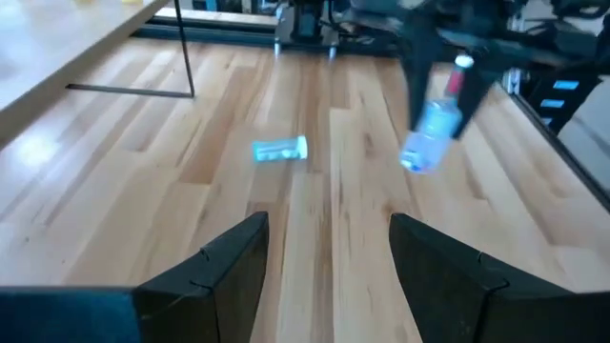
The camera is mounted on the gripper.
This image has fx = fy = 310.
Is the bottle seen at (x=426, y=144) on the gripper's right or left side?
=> right
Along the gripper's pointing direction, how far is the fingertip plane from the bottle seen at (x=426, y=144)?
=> about 17.5 cm
